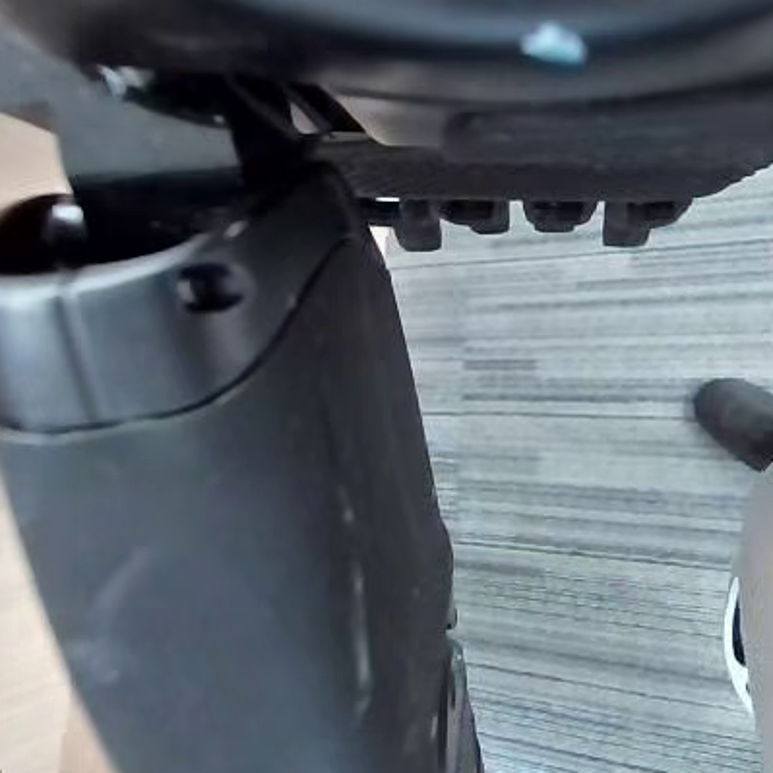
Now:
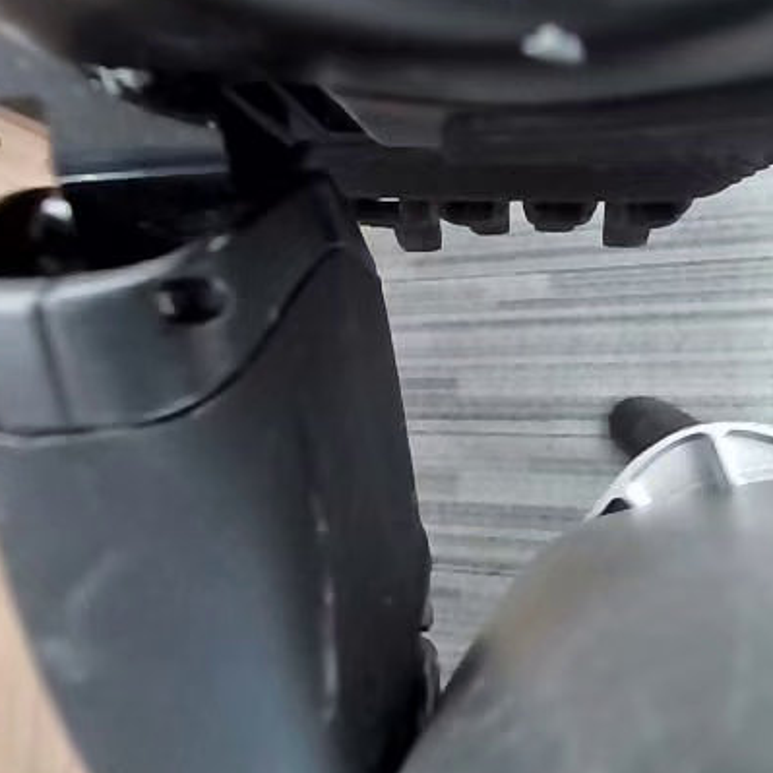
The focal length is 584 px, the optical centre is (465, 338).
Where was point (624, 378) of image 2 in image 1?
[709, 360]
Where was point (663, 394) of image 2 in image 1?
[751, 376]
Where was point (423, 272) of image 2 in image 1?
[499, 253]
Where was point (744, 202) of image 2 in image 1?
out of view
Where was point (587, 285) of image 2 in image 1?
[670, 265]
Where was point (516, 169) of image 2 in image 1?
on the gripper
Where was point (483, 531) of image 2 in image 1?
[564, 512]
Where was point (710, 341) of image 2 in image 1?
out of view
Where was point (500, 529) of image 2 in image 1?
[582, 510]
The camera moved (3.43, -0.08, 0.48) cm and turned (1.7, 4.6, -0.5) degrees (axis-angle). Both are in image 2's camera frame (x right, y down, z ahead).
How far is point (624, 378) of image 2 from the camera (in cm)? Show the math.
Same point in image 1: (709, 360)
Lens distortion: small
Without the rotation = (709, 360) rotated by (-1.7, -4.6, 0.5) degrees = (656, 378)
Shift in x = 656 − 624 = 32 px
Pixels from centre = 656 − 465 = 191 px
Depth = (focal length × move right − pixels from centre × move ahead) / shift = (584 × 3.43 − 191 × 0.48) / 32 = (2003.12 − 91.68) / 32 = 1911.44 / 32 = 59.7 cm
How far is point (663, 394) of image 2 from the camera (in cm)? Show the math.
Same point in image 1: (751, 376)
Lens distortion: small
Without the rotation = (751, 376) rotated by (-1.7, -4.6, 0.5) degrees = (695, 394)
Shift in x = 695 − 663 = 32 px
Pixels from centre = 695 − 465 = 230 px
Depth = (focal length × move right − pixels from centre × move ahead) / shift = (584 × 3.43 − 230 × 0.48) / 32 = (2003.12 − 110.4) / 32 = 1892.72 / 32 = 59.1 cm
